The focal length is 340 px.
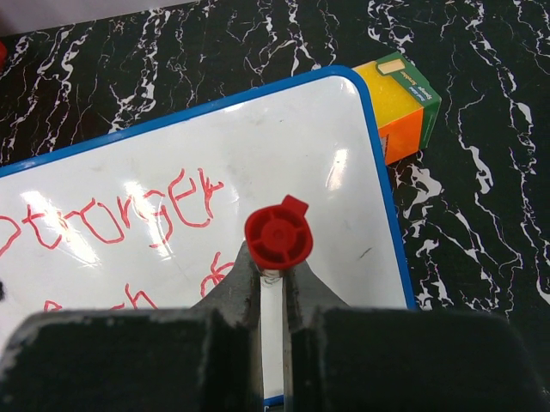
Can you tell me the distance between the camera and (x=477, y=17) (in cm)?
39.9

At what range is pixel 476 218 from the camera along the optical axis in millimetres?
296

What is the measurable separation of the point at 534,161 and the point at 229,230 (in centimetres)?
29.0

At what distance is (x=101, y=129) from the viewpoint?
0.429 metres

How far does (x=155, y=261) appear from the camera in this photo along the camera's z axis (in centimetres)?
22.3

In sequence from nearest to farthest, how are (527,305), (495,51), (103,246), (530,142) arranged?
(103,246), (527,305), (530,142), (495,51)

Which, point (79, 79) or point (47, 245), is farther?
point (79, 79)

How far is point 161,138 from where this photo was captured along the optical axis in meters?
0.207

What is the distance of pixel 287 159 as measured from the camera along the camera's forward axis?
0.682 feet

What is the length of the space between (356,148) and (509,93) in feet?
0.825

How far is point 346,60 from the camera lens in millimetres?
405

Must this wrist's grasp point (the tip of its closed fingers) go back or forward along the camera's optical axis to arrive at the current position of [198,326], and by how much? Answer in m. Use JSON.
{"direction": "back", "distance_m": 0.110}

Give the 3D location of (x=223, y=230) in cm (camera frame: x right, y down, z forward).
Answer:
(-3.6, 1.3, 21.8)

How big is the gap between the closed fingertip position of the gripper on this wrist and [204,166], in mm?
88

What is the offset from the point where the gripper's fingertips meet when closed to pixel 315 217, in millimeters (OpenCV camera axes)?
(25, -14, 66)

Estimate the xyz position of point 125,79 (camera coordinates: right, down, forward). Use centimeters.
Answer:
(-21.2, -18.1, 46.4)

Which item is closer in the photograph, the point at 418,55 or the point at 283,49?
the point at 418,55

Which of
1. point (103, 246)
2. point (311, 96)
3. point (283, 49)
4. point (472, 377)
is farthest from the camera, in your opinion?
point (283, 49)

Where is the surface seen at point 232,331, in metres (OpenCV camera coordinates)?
(-0.007, 0.020, 0.054)

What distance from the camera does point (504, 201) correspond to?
0.976ft

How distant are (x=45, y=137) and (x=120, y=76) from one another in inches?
5.06

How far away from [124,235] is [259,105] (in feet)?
0.400

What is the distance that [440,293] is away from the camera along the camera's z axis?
0.274 meters

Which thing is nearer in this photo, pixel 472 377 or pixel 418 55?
pixel 472 377

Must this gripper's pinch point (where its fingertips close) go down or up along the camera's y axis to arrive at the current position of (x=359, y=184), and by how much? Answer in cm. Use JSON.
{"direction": "up", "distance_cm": 3.5}

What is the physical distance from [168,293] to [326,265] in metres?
0.108

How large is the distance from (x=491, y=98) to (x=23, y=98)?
2.005 feet
